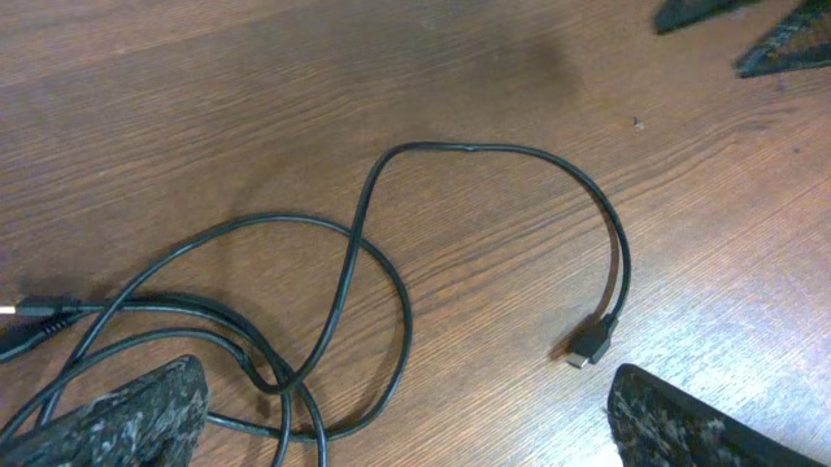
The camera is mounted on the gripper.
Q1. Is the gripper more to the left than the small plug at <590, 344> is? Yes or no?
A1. Yes

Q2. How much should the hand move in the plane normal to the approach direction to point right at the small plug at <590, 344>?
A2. 12.7 centimeters right / 13.4 centimeters down

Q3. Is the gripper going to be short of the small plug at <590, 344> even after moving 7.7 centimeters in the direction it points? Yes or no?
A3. Yes

